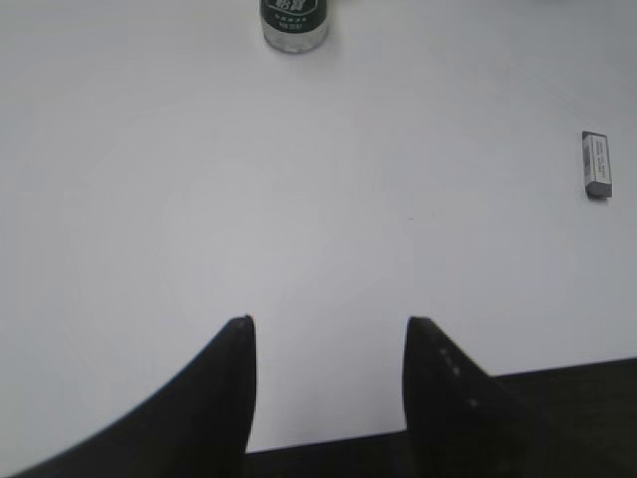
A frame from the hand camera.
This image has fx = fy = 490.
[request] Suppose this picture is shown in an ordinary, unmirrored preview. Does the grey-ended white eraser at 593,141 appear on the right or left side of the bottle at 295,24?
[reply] right
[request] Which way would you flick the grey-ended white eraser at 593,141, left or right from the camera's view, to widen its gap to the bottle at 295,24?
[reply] right
